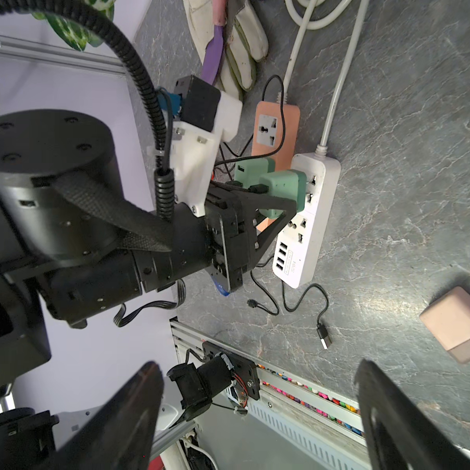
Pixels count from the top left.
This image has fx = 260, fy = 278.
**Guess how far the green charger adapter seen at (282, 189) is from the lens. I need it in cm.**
Looks like 26.8 cm.

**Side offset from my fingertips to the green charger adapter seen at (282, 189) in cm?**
2.5 cm to the right, roughly.

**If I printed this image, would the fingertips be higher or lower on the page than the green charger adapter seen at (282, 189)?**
In the image, the fingertips appear lower than the green charger adapter seen at (282, 189).

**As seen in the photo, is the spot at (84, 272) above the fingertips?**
Yes.

